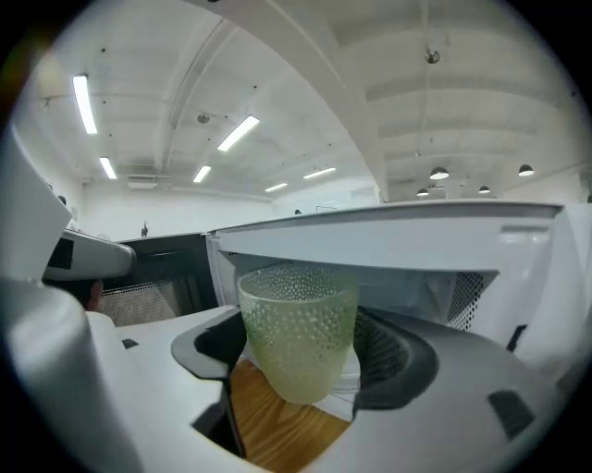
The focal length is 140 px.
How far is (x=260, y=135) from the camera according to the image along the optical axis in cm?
369.3

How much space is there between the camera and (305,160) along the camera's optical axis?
5668 mm

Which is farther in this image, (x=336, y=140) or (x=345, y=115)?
(x=336, y=140)

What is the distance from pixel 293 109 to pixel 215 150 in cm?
295.4

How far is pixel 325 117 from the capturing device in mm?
3168

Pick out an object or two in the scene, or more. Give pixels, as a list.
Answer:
- cup (297, 323)

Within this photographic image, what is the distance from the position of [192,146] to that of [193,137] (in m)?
0.495

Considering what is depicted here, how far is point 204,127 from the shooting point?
9.012ft

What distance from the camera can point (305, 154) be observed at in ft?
17.098

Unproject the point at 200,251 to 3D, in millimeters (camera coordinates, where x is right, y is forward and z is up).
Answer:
(-792, 985, -107)

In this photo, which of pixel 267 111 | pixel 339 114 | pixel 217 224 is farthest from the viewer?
pixel 217 224

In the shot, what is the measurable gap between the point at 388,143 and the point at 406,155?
4.002ft

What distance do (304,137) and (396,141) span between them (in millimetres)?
3271

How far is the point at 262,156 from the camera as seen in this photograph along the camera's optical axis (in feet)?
16.465

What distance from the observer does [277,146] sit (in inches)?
175.60

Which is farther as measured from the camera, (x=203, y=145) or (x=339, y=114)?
(x=203, y=145)

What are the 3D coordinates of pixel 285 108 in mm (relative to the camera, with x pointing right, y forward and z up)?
(-339, 2729, 3237)

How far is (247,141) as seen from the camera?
389.8 centimetres
